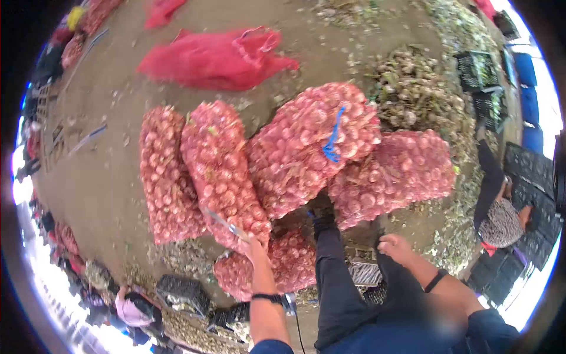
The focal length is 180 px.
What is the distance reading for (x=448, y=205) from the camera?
1100 mm

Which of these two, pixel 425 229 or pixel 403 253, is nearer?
pixel 403 253

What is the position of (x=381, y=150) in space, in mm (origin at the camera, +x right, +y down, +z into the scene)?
(378, -101, 695)

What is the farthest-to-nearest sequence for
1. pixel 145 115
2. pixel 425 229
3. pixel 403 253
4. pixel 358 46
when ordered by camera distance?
pixel 425 229 → pixel 358 46 → pixel 145 115 → pixel 403 253

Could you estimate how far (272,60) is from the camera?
0.757m

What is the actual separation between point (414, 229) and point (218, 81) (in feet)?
5.310

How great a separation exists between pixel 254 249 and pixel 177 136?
612mm

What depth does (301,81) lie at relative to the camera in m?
0.811

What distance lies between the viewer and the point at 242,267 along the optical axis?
944 mm

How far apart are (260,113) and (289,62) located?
0.984ft

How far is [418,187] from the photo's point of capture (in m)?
0.704

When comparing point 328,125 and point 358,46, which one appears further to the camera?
point 358,46

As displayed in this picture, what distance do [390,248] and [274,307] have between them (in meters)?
0.373

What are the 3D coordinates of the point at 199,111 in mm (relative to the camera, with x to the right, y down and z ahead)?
(-380, -261, 652)

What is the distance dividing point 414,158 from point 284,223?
0.787 m

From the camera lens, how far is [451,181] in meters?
0.694

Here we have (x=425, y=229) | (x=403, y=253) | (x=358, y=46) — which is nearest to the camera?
(x=403, y=253)

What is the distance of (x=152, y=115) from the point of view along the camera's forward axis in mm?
645

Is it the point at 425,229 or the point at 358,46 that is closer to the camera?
the point at 358,46

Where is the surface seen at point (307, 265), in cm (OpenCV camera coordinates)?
(8.4, 49.3, 89.6)

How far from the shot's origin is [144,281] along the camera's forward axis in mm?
1147

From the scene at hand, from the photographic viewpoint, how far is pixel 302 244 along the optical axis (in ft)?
3.162

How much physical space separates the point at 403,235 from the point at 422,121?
844 mm
